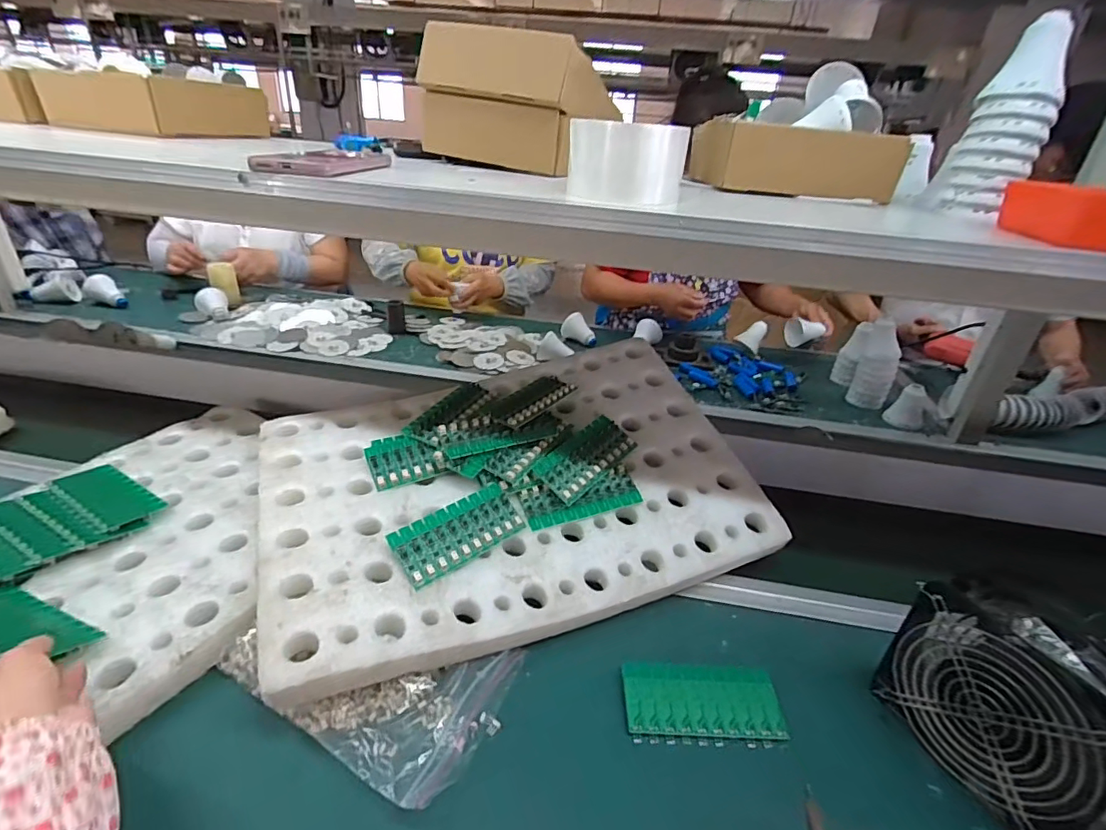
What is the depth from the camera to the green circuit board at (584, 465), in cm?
63.6
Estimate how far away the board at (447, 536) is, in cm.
54.1
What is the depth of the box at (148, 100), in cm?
79.5
